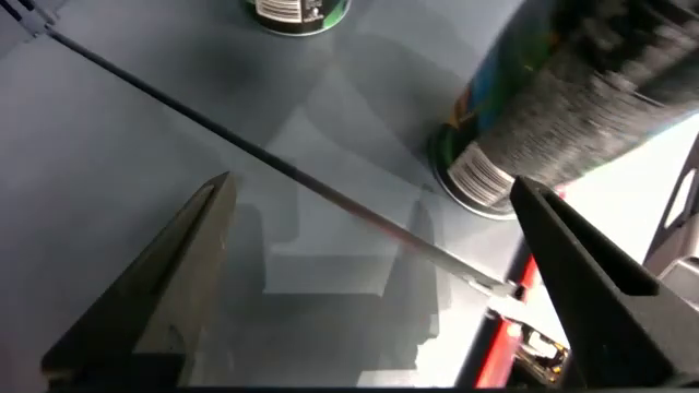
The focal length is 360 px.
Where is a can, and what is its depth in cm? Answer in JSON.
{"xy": [297, 18], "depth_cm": 20.3}
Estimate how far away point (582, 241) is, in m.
0.10
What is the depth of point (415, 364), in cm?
16.2
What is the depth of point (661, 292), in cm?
8.0
